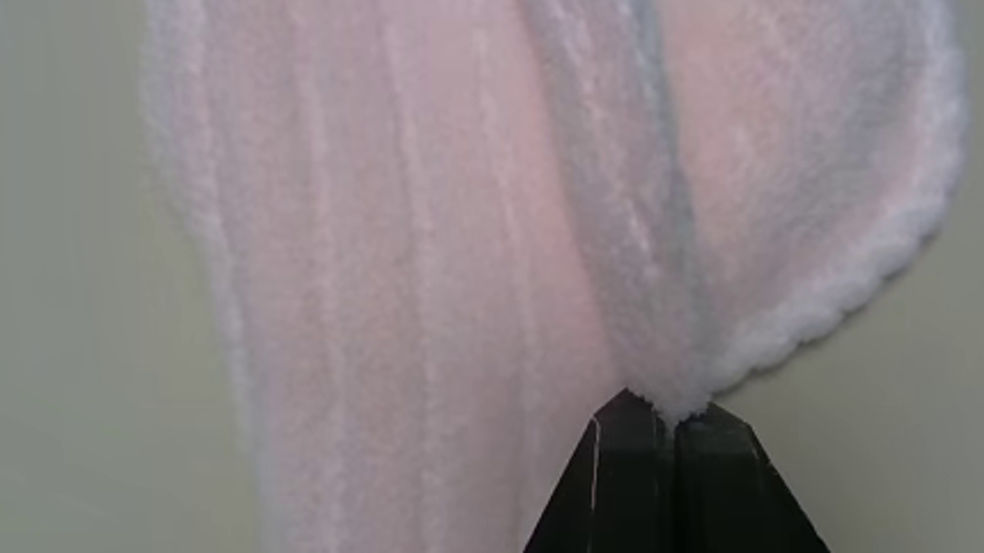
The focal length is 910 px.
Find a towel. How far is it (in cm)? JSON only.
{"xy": [556, 106], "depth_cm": 14.9}
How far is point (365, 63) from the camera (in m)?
0.145
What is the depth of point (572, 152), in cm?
14.9
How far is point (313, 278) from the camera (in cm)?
14.4
